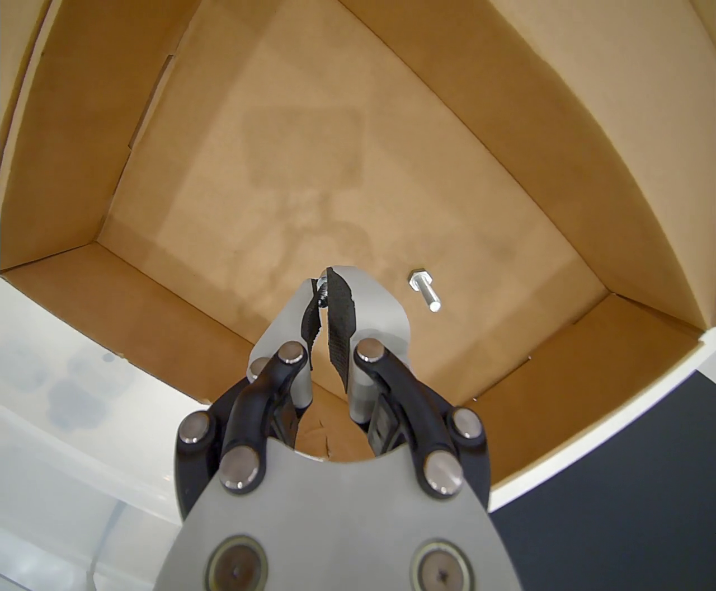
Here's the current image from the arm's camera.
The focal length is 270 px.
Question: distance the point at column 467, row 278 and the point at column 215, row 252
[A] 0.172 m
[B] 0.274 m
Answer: [A]

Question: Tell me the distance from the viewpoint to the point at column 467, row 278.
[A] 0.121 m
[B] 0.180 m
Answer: [B]

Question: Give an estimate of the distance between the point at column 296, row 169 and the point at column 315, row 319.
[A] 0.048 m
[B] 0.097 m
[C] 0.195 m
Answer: [B]

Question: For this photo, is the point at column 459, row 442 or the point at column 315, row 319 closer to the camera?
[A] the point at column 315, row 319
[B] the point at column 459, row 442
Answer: [B]

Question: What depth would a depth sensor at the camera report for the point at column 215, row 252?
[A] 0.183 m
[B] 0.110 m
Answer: [A]

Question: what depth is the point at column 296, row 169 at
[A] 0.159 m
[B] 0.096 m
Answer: [A]

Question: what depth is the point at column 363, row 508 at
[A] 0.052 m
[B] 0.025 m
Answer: [A]

